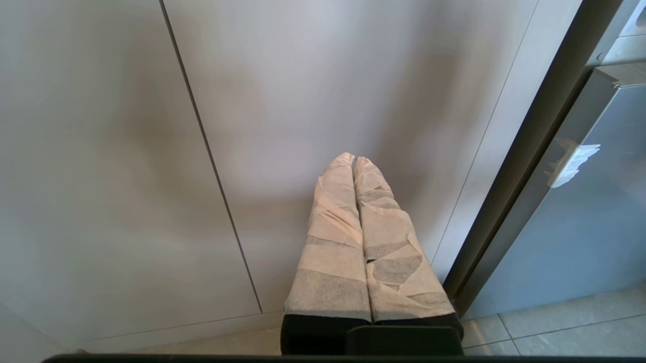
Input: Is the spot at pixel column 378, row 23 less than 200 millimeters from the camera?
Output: No.
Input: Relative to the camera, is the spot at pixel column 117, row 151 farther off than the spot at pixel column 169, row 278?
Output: No.
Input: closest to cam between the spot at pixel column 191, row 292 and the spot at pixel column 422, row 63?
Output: The spot at pixel column 422, row 63.
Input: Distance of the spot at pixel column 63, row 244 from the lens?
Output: 549 millimeters.
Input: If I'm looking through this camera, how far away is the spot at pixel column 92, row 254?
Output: 580 millimeters.
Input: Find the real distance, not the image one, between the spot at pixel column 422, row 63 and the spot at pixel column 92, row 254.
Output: 628 millimeters.
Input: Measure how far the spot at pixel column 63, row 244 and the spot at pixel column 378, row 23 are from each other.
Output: 599 millimeters.
